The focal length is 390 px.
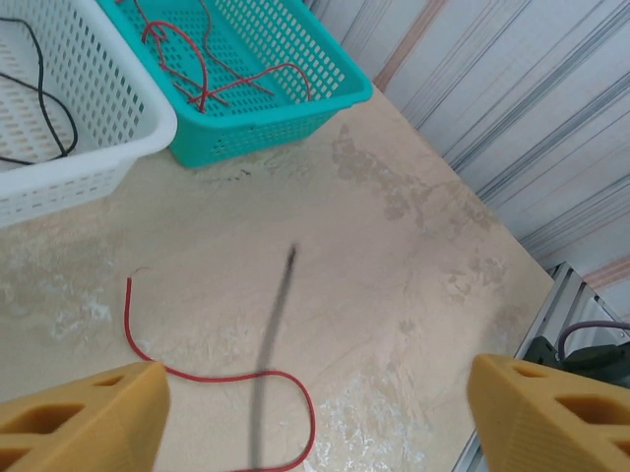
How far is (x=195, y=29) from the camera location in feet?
1.783

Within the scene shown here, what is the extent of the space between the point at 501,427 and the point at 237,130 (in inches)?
13.24

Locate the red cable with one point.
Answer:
[212,380]

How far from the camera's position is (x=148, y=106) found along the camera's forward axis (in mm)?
305

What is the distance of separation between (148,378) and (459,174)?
2.406 feet

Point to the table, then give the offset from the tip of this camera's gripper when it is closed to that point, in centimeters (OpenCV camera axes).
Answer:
(413, 246), offset (13.6, -1.7, 41.6)

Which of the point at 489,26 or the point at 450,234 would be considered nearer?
the point at 450,234

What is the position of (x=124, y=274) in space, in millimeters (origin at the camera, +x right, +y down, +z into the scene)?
(-159, 35, 326)

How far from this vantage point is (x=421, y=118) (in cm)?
73.6

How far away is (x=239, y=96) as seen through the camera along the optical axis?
1.670 ft

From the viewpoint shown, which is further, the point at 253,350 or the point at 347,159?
the point at 347,159

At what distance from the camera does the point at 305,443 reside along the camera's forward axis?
1.042 feet

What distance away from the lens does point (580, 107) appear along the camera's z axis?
56.8cm

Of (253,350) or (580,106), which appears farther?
(580,106)

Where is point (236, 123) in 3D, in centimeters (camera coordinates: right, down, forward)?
(-6.4, -9.5, 32.9)

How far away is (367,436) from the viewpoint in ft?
1.131

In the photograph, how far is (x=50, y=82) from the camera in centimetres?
37.9

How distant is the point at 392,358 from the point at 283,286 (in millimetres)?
137

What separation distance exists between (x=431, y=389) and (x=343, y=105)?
31.9cm
